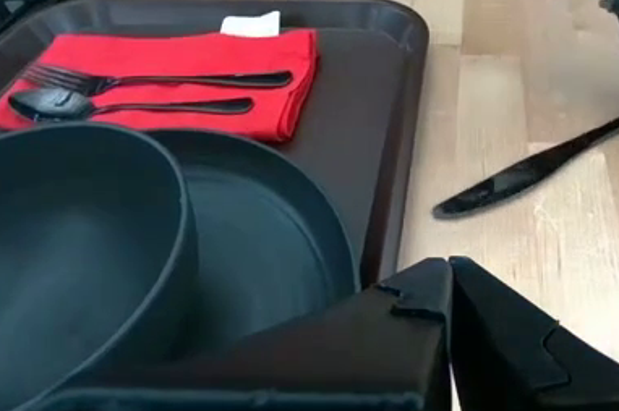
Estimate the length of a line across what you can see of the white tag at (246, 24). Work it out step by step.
True span ≈ 4.8 cm
Edges: (222, 24), (279, 24)
Apparent span = 279 − 222 = 57 px
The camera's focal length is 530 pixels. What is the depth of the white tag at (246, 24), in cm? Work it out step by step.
Distance from the camera = focal length × true span ÷ apparent span = 530 × 4.8 ÷ 57 = 44.6 cm
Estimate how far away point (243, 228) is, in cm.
28.7
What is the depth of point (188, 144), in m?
0.314
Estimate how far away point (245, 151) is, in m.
0.304
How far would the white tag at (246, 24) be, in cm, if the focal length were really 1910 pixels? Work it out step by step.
Distance from the camera = focal length × true span ÷ apparent span = 1910 × 4.8 ÷ 57 = 160.8 cm
